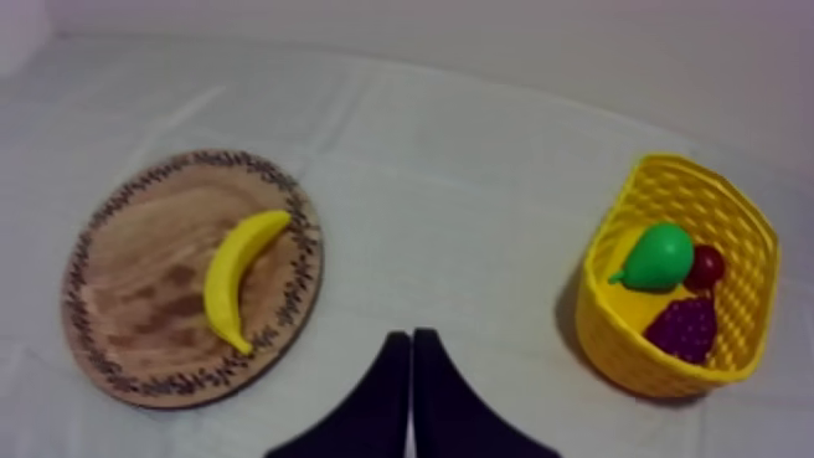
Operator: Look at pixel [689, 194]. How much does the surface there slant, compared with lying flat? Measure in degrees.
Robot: 83
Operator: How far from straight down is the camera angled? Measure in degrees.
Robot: 34
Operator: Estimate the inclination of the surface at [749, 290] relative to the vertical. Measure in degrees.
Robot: 13
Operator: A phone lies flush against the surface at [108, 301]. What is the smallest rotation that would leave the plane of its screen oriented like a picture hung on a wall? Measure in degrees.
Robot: 85
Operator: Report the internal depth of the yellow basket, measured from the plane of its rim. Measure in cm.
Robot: 11
